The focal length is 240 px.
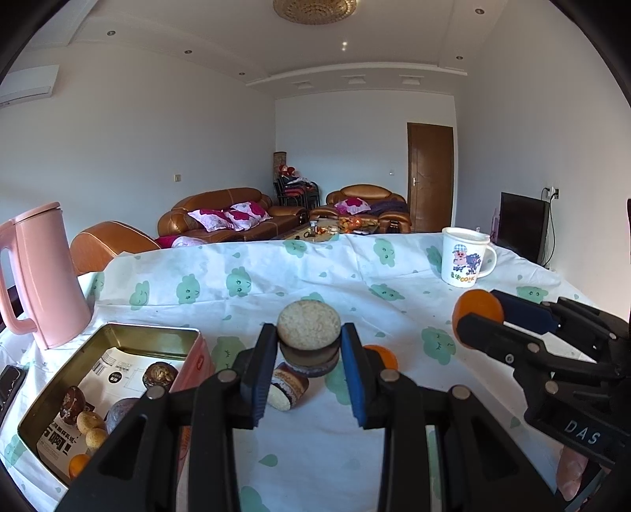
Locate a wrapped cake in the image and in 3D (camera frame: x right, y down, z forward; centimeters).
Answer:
[286,388], at (-1.8, 9.4, 17.3)

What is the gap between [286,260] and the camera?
43.0 cm

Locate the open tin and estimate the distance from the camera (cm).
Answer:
[118, 335], 22.2 cm

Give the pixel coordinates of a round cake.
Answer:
(308,324)

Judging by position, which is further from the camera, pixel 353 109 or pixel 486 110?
pixel 353 109

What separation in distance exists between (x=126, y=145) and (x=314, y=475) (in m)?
2.87

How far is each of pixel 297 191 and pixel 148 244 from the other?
130.46 inches

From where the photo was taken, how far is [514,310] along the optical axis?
116mm

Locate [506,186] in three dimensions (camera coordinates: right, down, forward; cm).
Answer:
(245.8, -103.0, 212.0)

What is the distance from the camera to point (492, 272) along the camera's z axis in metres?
0.38

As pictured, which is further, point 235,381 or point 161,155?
point 161,155

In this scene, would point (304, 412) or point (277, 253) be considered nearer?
point (304, 412)

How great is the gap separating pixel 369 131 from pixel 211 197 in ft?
9.98

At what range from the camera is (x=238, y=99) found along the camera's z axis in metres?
3.17

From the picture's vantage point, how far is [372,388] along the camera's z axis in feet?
0.24

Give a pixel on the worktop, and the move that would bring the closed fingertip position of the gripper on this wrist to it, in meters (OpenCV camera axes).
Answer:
(394, 284), offset (0.151, -0.009, 0.279)

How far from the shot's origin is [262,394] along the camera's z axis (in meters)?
0.08

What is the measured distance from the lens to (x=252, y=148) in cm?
380.3

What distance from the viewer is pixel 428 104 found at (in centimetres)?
328.0

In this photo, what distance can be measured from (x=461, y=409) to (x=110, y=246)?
140.1 cm

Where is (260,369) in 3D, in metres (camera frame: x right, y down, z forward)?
(-0.018, 0.037, 0.084)
